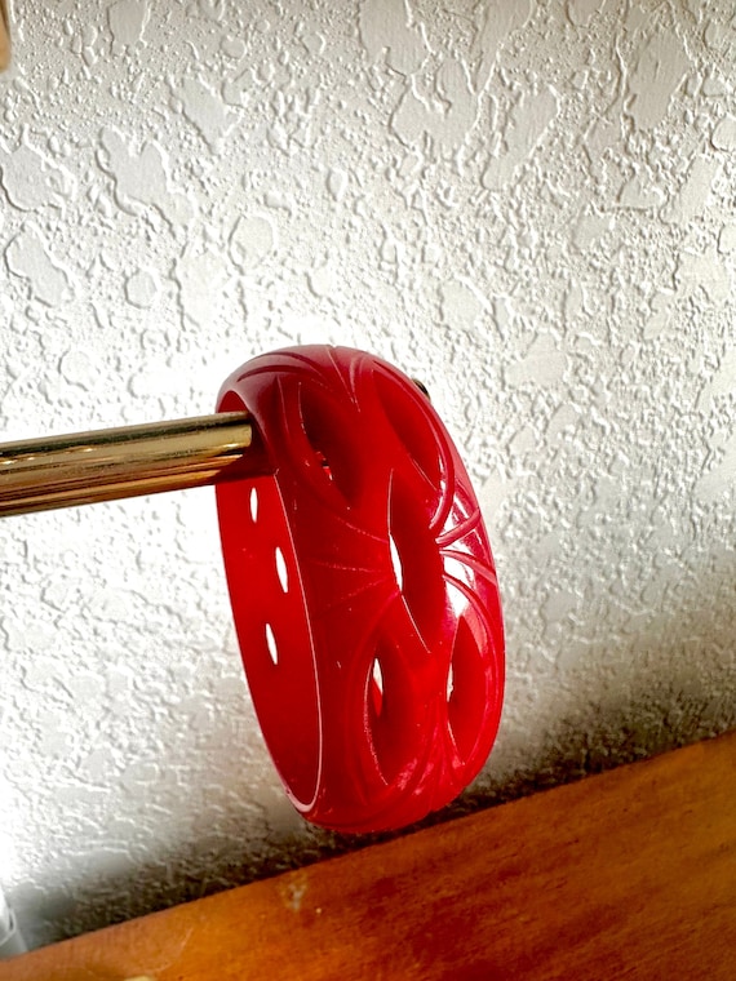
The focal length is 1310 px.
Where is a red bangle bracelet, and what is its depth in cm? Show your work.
Pixel: (360, 590)
Opposite edges: (322, 346), (395, 826)
Size in the image = sqrt((395 - 322)^2 + (826 - 346)^2) = 486 px
Actual size: about 7.8 cm
Depth = focal length * actual size / size in the image = 1310 * 7.8 / 486 = 21.0 cm
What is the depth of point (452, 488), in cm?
21.3
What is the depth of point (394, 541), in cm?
21.0
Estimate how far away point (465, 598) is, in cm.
20.8
